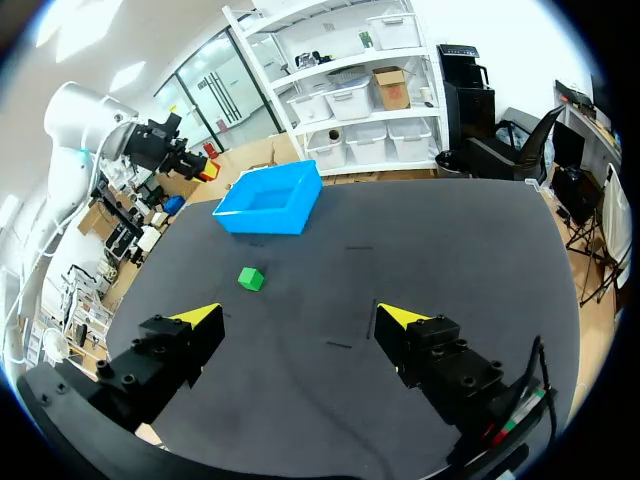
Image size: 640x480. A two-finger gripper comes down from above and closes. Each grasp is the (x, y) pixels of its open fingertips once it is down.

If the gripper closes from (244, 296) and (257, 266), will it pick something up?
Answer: Yes

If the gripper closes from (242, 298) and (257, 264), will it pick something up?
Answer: Yes

